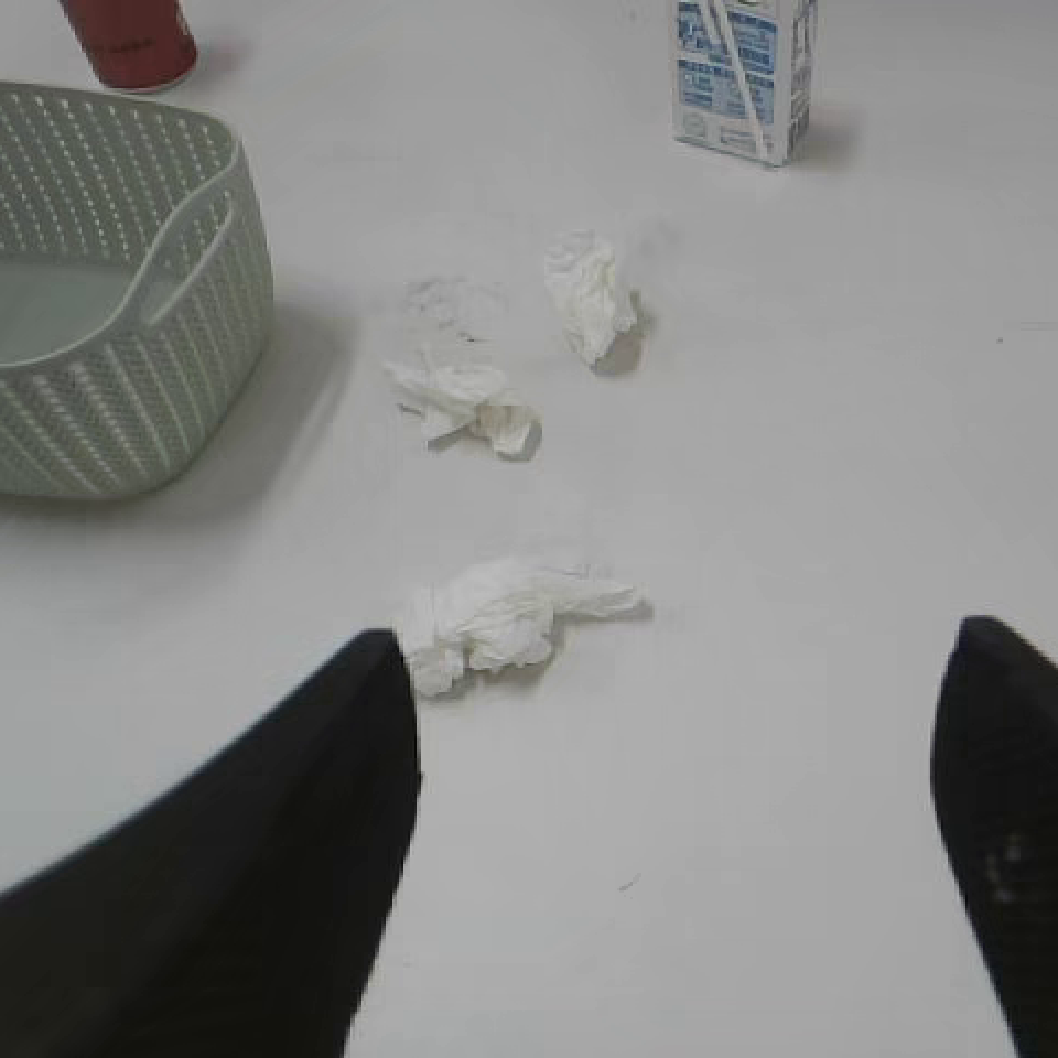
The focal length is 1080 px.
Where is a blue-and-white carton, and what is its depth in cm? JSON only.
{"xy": [746, 78], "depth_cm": 50.7}
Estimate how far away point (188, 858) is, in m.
0.076
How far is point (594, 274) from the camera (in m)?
0.475
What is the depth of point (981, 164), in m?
0.528
